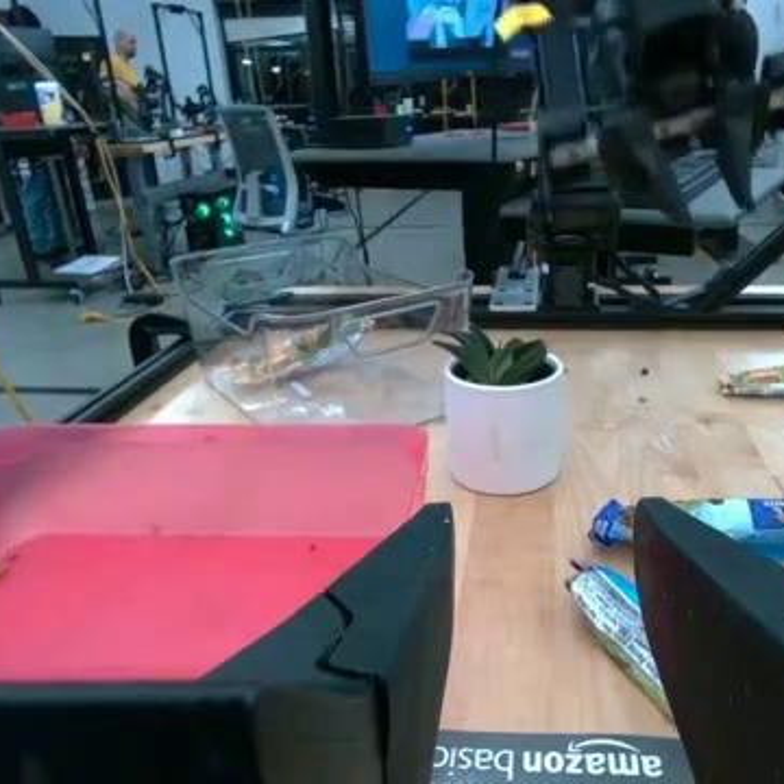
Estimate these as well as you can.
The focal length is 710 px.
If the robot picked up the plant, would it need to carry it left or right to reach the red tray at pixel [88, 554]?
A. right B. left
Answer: B
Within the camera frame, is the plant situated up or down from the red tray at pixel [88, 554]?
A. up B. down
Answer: A
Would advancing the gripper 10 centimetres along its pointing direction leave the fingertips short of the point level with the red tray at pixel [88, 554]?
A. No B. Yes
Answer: B
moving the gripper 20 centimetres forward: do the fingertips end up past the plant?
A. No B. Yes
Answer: A
